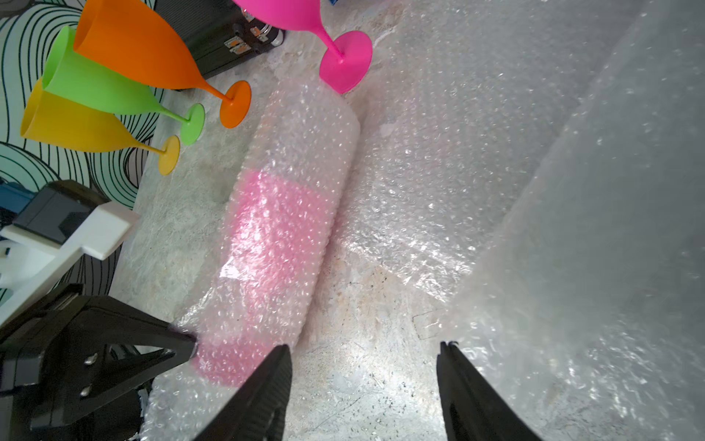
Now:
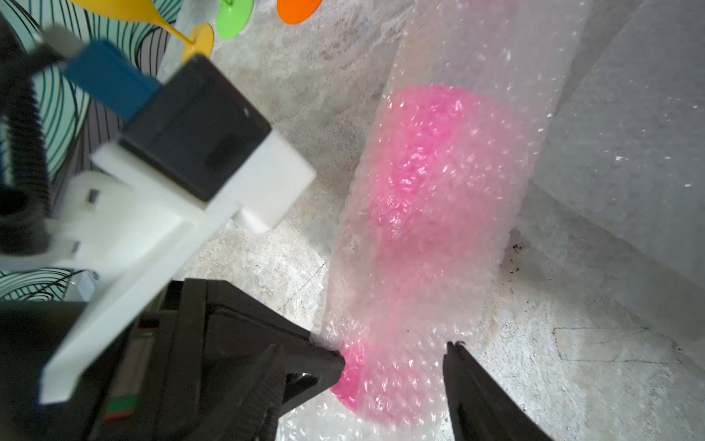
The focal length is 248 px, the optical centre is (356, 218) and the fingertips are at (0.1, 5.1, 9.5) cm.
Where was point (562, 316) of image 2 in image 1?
[415, 306]
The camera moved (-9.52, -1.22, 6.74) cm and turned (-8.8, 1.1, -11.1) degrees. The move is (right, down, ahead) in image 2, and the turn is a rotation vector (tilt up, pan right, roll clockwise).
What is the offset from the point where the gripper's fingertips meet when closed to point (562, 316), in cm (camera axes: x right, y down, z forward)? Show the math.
Match in image 1: (415, 306)
Lens distortion: small
Corrected for the turn = (415, 306) rotated by (8.8, -1.1, 11.1) degrees = (394, 274)
Disparity in x = 394 - 562 = -168 px
Pixels from centre = 394 - 356 = 38 px
Depth = (focal length · move right - pixels from centre · move ahead) / disparity = (248 · (-9.52) - 38 · 6.74) / (-168) = (-2360.96 - 256.12) / (-168) = -2617.08 / (-168) = 15.6 cm
Right of the camera ≈ 13.0 cm
Down from the camera ≈ 5.8 cm
Offset = (right, down, depth) - fingertips = (13.0, 5.8, 15.6) - (0.1, 5.1, 9.5) = (12.9, 0.7, 6.1) cm
Between the fingers? no
